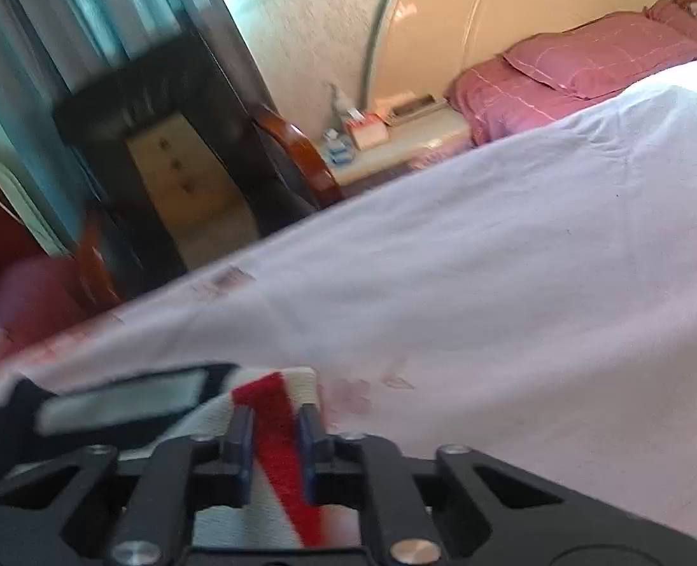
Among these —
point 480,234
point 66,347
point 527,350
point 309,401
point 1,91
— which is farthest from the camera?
point 1,91

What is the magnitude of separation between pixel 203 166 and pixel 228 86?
0.721ft

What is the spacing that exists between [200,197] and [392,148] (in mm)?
531

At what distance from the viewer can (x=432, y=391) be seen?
6.59 inches

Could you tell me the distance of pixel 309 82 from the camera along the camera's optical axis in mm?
1367

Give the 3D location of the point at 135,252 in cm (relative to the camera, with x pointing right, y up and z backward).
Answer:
(-54.9, 8.5, -115.0)

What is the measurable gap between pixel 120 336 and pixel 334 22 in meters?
1.319

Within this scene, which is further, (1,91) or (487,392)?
(1,91)

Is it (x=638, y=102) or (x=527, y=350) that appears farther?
(x=638, y=102)

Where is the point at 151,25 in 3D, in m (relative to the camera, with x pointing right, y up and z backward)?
(-0.510, 0.716, -1.082)

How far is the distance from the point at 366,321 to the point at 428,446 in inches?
2.79

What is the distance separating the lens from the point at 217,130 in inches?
44.76

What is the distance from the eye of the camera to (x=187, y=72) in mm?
1068

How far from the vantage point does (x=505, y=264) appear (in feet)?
0.677

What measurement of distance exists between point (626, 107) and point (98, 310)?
936mm

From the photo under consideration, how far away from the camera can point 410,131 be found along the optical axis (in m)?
1.317

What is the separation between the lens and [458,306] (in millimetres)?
196

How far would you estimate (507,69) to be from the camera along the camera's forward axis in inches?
50.31

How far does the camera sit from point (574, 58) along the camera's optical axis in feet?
3.768

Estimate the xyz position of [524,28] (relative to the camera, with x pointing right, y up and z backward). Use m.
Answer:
(0.591, 0.812, -1.302)

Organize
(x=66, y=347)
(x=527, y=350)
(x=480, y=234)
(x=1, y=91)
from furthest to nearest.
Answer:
(x=1, y=91)
(x=66, y=347)
(x=480, y=234)
(x=527, y=350)

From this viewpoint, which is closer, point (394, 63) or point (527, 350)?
point (527, 350)

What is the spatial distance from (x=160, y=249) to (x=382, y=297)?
41.50 inches
